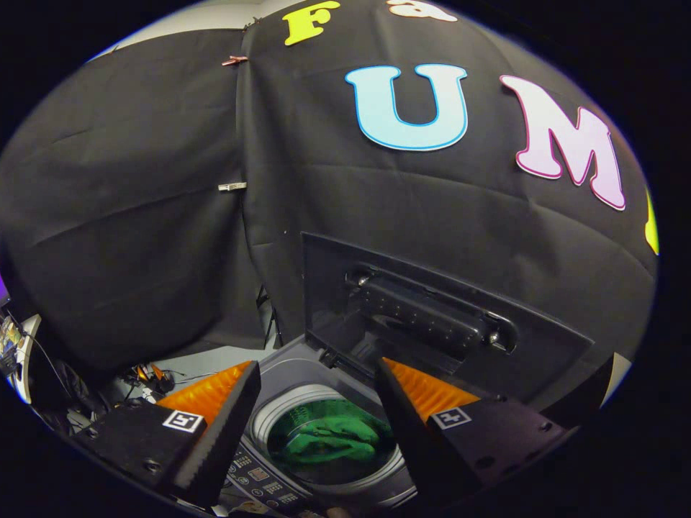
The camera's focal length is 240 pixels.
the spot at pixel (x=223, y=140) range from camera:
69.3 cm.
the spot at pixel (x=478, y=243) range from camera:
50.8 cm.
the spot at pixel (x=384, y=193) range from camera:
59.5 cm.
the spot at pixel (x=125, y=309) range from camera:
63.3 cm.
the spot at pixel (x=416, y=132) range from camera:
47.4 cm.
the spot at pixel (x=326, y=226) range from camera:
74.5 cm.
